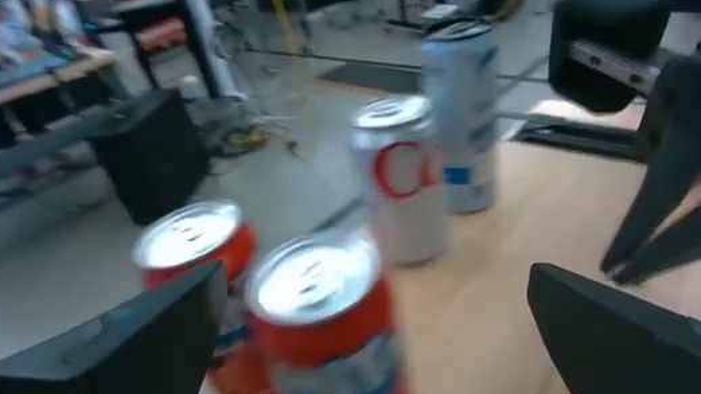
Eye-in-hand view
> Would the orange can located at column 318, row 295 take up less of the picture if it were relocated to the silver Coke can located at column 396, row 148's position?
yes
> When painting this scene from back to front, would the silver Coke can located at column 396, row 148 be painted before the orange can located at column 318, row 295?
yes
> Ranked by vertical place in the image, with rank 1 nearest the top edge, which of the silver Coke can located at column 396, row 148 or the orange can located at column 318, row 295 has the higher-numbered rank?
the orange can
